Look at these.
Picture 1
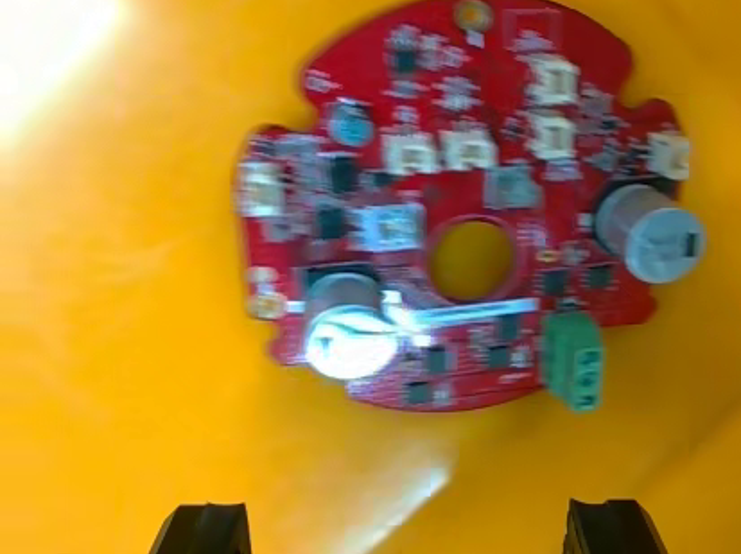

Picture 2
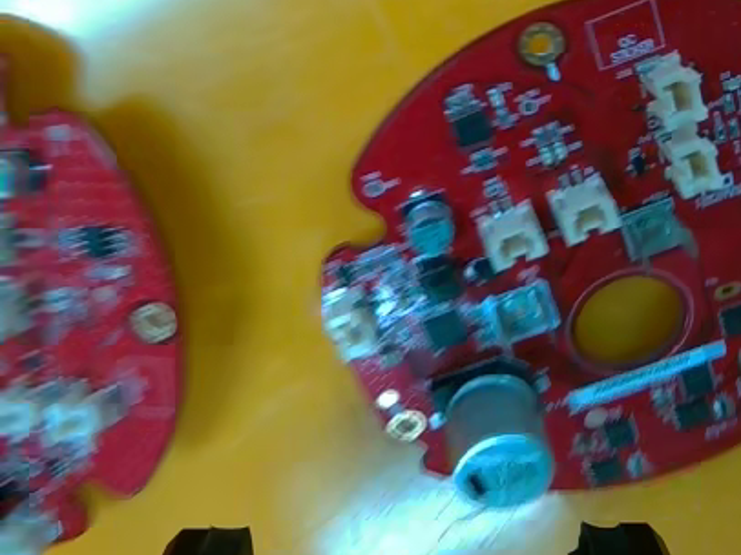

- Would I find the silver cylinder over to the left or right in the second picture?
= right
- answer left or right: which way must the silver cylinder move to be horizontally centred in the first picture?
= left
